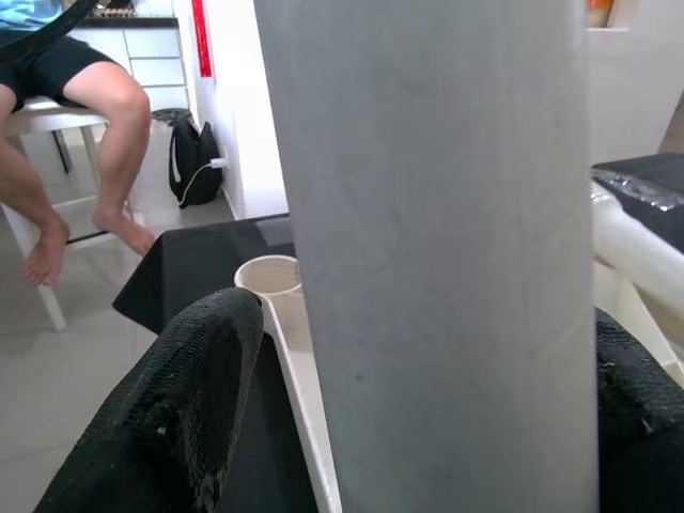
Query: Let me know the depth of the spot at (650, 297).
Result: The spot at (650, 297) sits about 31.2 centimeters away.
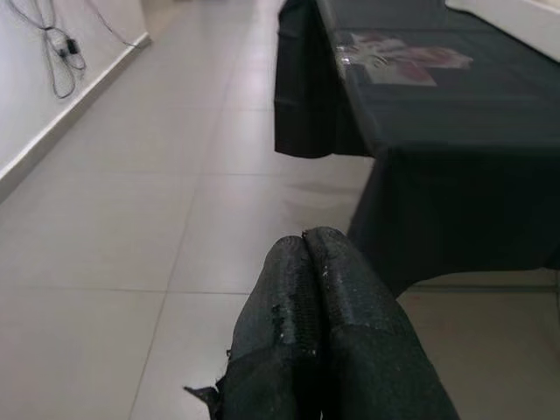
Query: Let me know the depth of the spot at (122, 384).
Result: The spot at (122, 384) sits about 81.4 centimeters away.
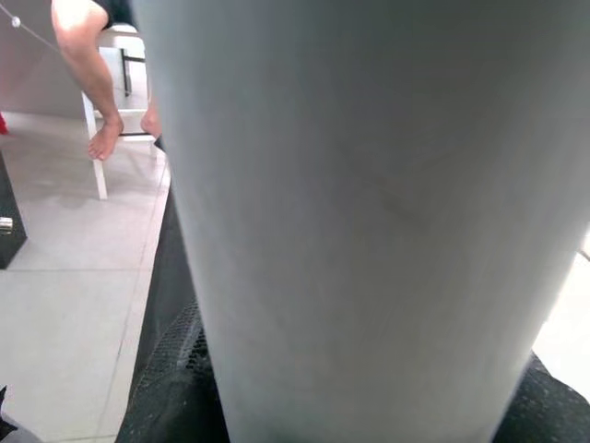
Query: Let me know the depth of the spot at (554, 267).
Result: The spot at (554, 267) sits about 5.9 centimeters away.
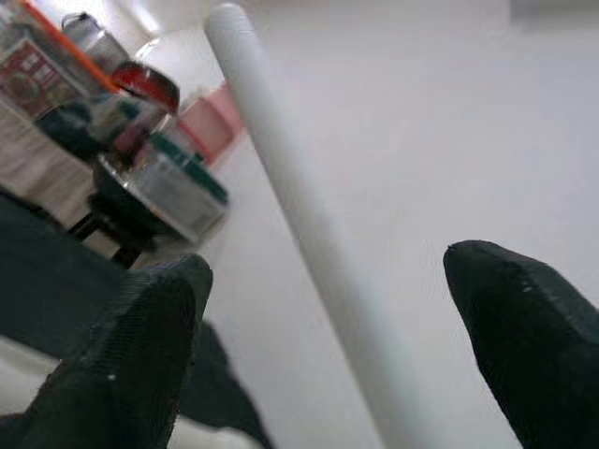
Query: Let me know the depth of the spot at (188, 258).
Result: The spot at (188, 258) sits about 9.5 centimeters away.
